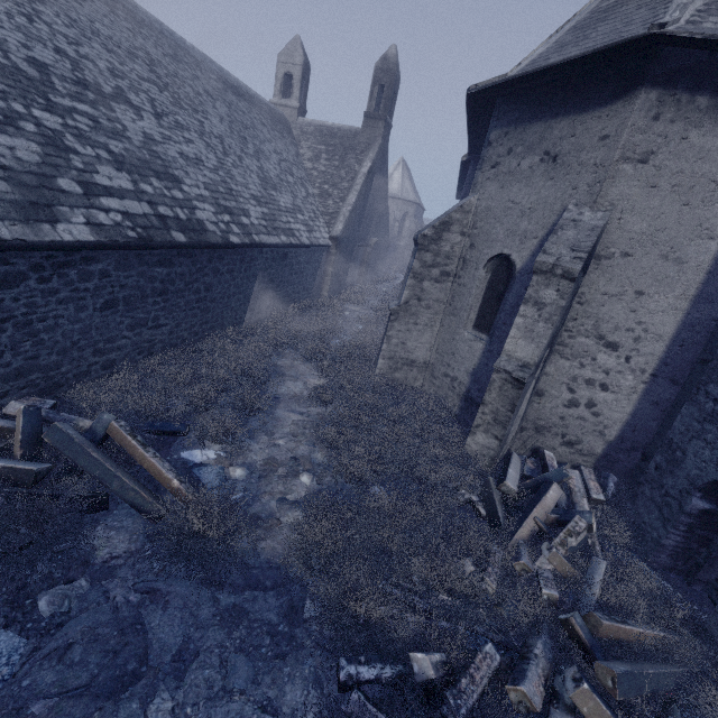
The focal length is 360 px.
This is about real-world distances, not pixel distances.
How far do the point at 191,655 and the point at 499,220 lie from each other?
876 centimetres

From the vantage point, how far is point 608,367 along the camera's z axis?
6773mm

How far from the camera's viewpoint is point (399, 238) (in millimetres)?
44375

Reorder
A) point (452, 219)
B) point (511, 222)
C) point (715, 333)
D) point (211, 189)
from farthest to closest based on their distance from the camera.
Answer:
point (211, 189) > point (452, 219) > point (511, 222) > point (715, 333)

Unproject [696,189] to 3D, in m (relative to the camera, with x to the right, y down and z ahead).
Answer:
(5.35, -2.70, 5.70)

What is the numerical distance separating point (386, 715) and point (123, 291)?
7422 mm

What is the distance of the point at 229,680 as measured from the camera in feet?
10.5

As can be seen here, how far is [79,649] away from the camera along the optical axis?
10.4 ft

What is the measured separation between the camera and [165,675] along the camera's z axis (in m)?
3.17

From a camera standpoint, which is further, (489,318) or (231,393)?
(489,318)

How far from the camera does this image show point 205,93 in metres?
13.1

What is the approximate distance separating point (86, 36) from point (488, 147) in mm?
10051

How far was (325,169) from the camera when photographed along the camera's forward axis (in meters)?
19.4

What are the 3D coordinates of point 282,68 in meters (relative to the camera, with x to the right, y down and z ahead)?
(-4.52, -17.04, 21.09)

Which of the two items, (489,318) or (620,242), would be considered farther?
(489,318)

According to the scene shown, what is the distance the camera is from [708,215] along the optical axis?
18.9ft

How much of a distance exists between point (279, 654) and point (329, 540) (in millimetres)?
1172

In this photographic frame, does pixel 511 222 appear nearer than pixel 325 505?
No

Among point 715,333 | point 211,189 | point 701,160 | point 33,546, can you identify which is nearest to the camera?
point 33,546

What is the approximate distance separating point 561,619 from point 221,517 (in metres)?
4.05

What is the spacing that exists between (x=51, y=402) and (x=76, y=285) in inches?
75.8

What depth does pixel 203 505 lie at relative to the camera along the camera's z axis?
4504 mm

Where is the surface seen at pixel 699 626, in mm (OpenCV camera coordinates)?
(4405, 3462, 4645)
